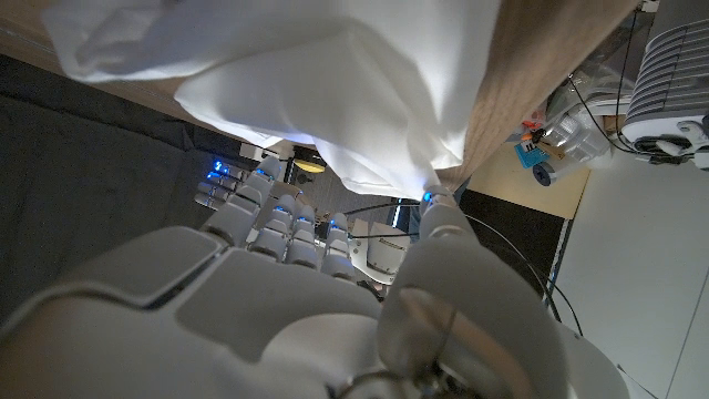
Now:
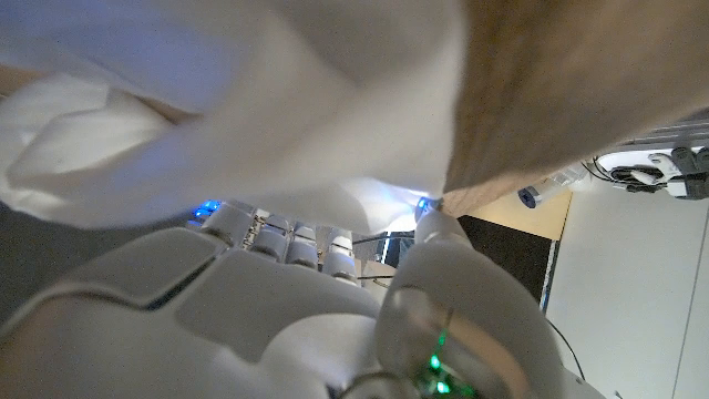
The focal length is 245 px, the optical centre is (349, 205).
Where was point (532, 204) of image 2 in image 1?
[546, 182]
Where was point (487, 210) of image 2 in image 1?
[499, 186]
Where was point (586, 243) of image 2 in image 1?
[600, 221]
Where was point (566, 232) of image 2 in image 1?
[580, 210]
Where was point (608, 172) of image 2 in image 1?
[632, 143]
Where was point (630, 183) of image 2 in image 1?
[654, 154]
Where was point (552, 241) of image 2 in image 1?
[565, 219]
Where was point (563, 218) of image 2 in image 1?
[578, 196]
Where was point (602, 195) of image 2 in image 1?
[621, 171]
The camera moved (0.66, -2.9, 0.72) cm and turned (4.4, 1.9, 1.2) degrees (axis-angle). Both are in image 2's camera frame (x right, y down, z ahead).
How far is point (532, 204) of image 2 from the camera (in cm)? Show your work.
Match in image 1: (546, 182)
Lens distortion: small
With the camera's turn undone = (546, 182) rotated by (-4.4, -1.9, -1.2) degrees = (532, 197)
Shift in y = 197 - 204 = -7 px, too small to triangulate
Depth by eye: about 124.8 cm
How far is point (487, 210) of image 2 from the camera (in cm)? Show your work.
Match in image 1: (499, 186)
Lens distortion: small
With the camera's turn undone = (499, 186) rotated by (-4.4, -1.9, -1.2) degrees = (487, 202)
Shift in y = 202 - 210 = -8 px, too small to triangulate
Depth by eye: about 138.5 cm
